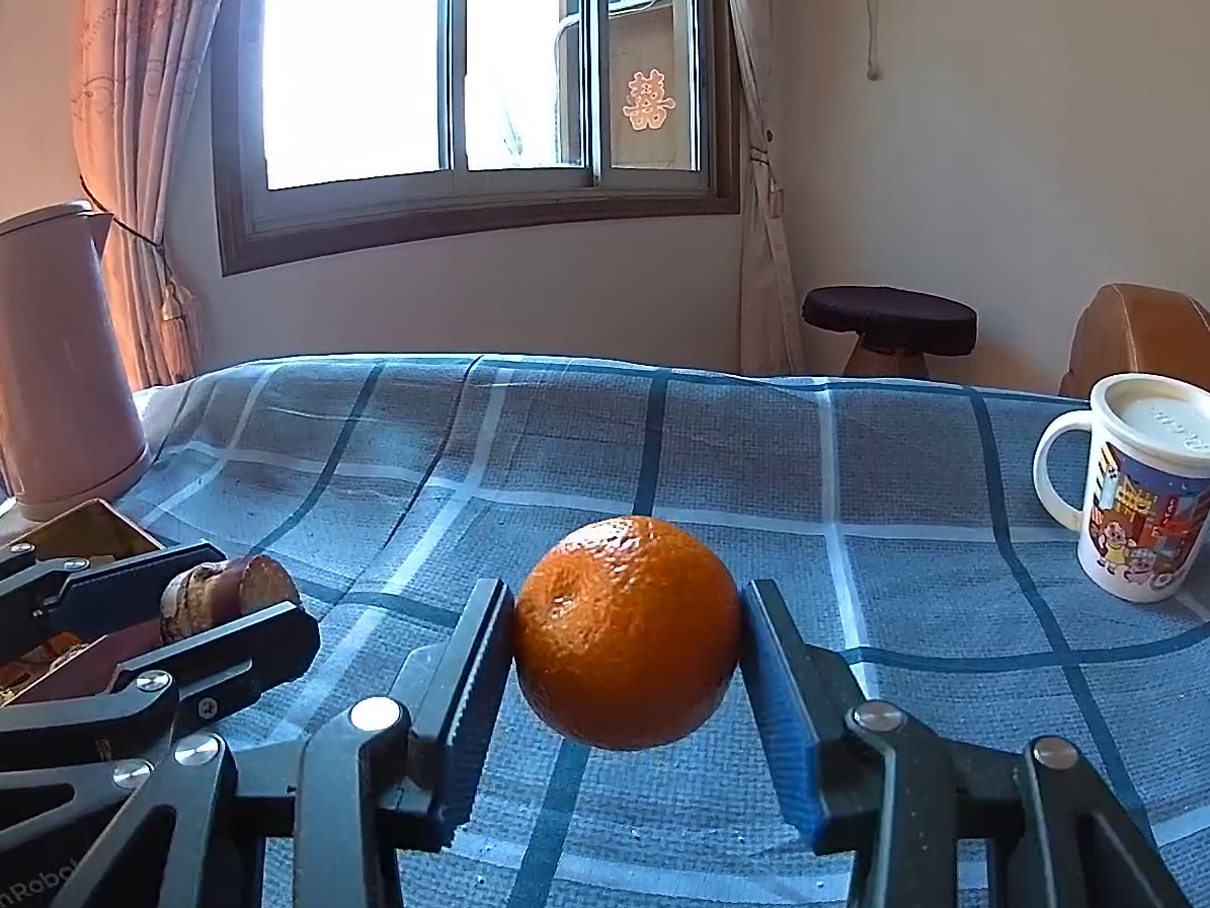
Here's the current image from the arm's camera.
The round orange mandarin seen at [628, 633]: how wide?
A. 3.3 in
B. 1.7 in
B.
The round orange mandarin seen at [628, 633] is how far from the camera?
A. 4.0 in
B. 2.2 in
A.
